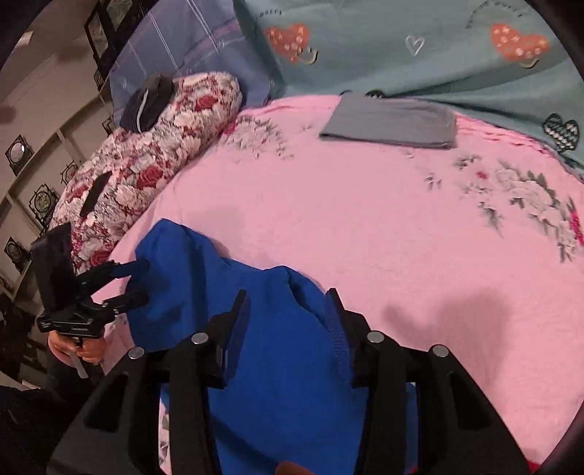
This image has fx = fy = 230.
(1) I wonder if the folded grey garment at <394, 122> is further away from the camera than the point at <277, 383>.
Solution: Yep
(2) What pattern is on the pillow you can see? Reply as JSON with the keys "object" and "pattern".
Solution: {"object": "pillow", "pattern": "floral"}
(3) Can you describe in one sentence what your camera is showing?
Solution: A rumpled blue cloth item lies on a pink floral bed in front of my black gripper, with a folded grey item and a floral pillow further back and a hand holding another black device at the left.
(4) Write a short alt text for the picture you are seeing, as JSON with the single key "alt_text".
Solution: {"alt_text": "View past a black gripper of a crumpled blue cloth and a folded grey item on a pink bed."}
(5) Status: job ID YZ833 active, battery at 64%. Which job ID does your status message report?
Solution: Job ID YZ833
